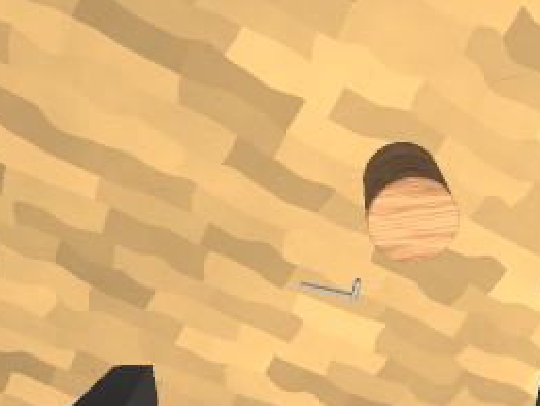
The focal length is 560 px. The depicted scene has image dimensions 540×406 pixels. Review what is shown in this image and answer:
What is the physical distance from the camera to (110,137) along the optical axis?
390 mm

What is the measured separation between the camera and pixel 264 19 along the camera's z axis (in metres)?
0.35

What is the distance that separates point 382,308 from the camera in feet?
1.34

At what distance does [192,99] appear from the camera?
1.228 ft

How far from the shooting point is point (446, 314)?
0.41 meters

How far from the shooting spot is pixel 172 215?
0.40 m

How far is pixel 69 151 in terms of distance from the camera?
1.304 ft
